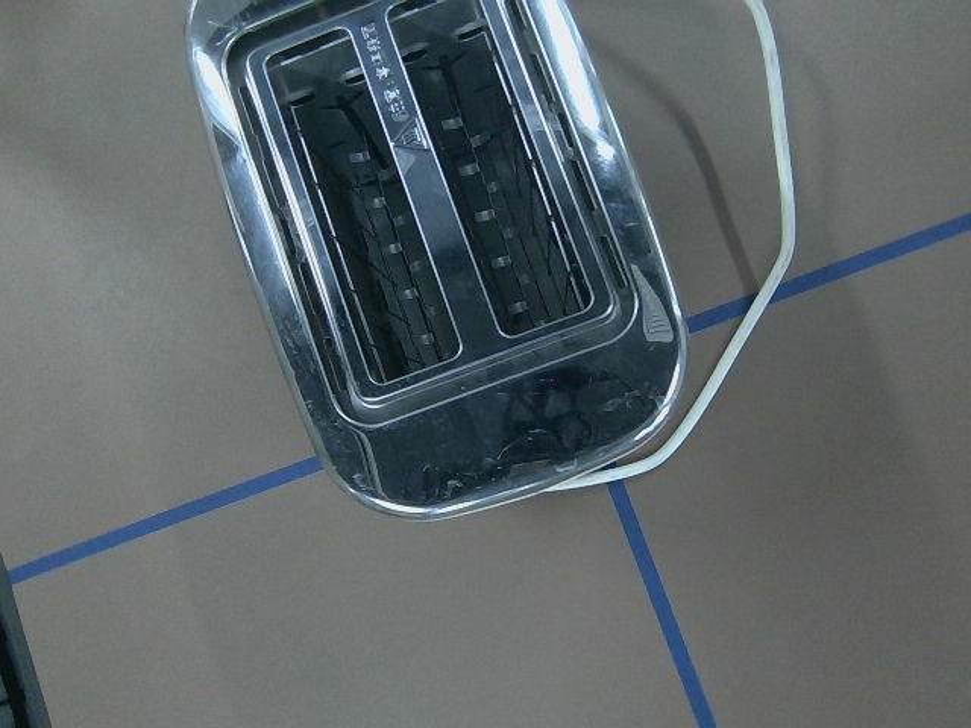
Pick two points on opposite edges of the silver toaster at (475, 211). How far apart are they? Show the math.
Physical span ≈ 15.2 cm
Edge pixels: (255, 282), (630, 162)
Span in pixels = √((630 − 255)² + (282 − 162)²) = 394 px
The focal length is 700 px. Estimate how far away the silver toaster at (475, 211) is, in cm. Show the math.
Depth = focal length × physical span / span in pixels = 700 × 15.2 / 394 = 27.0 cm
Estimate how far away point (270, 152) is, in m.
0.285
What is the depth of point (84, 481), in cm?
47.1
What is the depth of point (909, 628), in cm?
41.4
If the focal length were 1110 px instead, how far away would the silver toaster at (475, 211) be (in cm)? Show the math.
Depth = focal length × physical span / span in pixels = 1110 × 15.2 / 394 = 42.8 cm
